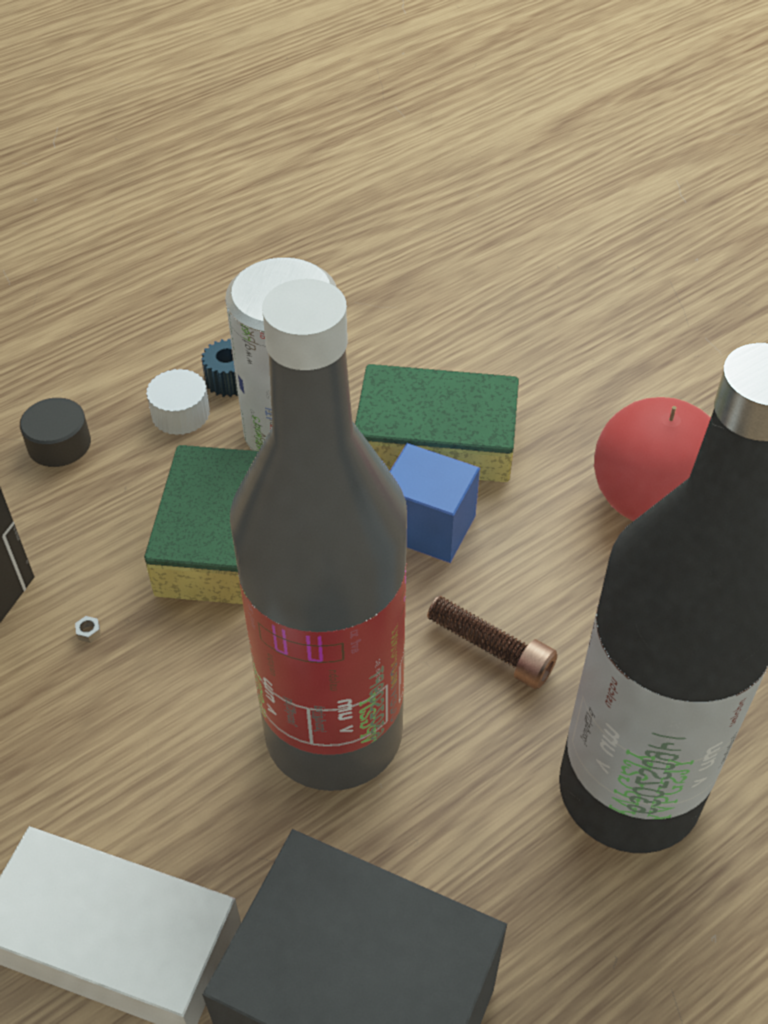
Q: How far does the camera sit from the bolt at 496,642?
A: Approximately 0.675 m.
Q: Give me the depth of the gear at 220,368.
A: Approximately 0.808 m.
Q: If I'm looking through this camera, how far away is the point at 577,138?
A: Approximately 1.018 m.
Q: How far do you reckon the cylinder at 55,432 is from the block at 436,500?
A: Approximately 0.253 m.
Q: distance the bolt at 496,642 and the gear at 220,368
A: Approximately 0.276 m.
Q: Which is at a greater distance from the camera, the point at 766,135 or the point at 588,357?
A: The point at 766,135.
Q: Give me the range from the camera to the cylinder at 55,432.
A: Approximately 0.769 m.
